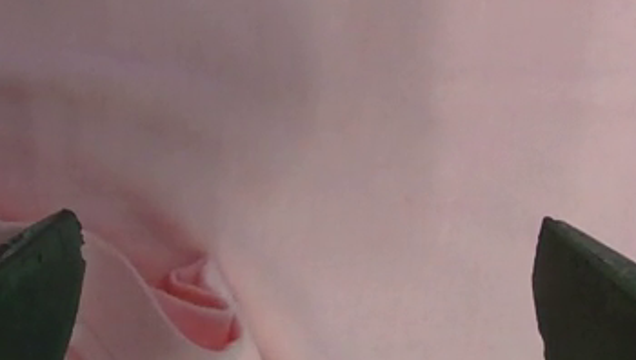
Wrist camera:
Operator: Give an estimate of the distance between the surface at column 624, row 299 and the surface at column 604, row 311. Use m.
Robot: 0.007
Operator: Give an estimate of the distance between the surface at column 309, row 42 and the surface at column 26, row 319. Use m.
Robot: 0.092
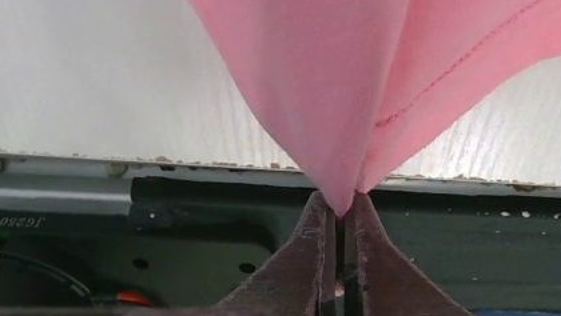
Operator: Give an estimate of the distance between the surface at column 345, row 84 and the surface at column 371, row 78. Use m.
Robot: 0.007
Operator: Give an estimate of the distance between the surface at column 111, row 134 and the surface at column 536, row 287. Use m.
Robot: 0.174
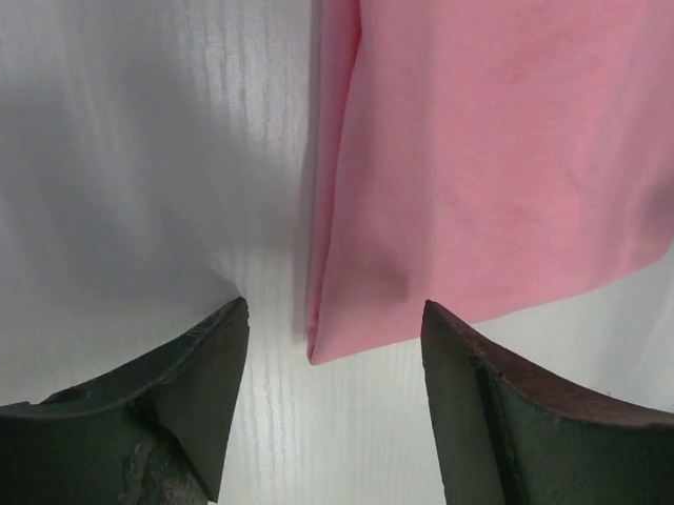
Operator: Give an estimate of the distance between the surface at column 541, row 376 and the surface at column 494, row 195. Use m.
Robot: 0.095
Operator: Give an estimate of the distance between the surface at column 393, row 352 and the surface at column 6, row 245. Use m.
Robot: 0.145
